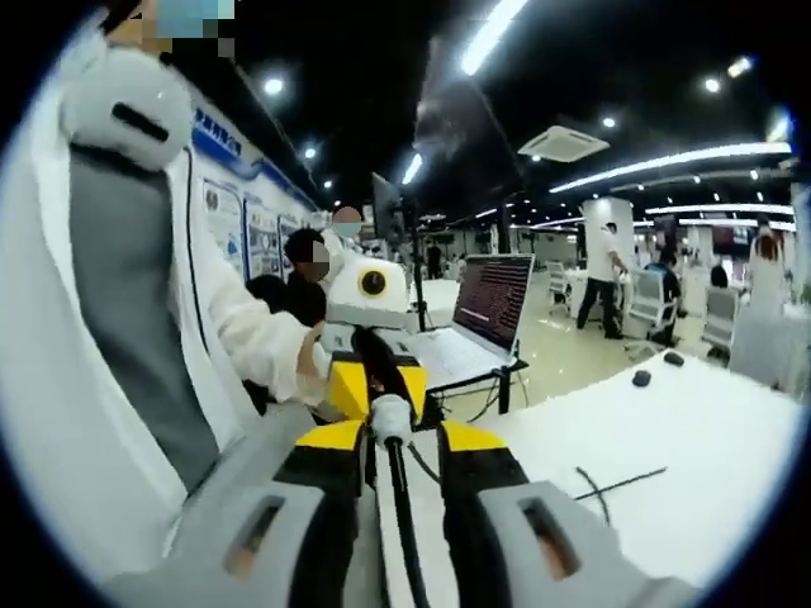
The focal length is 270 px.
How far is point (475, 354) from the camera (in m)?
0.638
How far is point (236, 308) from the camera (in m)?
0.324
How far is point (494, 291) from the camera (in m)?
0.658
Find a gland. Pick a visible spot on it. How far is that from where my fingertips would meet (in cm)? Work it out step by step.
Where the fingertips would meet: at (412, 427), depth ≈ 12.5 cm
Gland: at (389, 418), depth ≈ 12.4 cm
Ahead = object depth - fingertip depth = 12.4 - 12.5 = -0.1 cm
Right of the fingertips ≈ -1.1 cm
Down from the fingertips ≈ -0.6 cm
Total distance = sqrt(ahead^2 + right^2 + down^2) = sqrt((-0.1)^2 + (-1.1)^2 + (-0.6)^2) = 1.3 cm
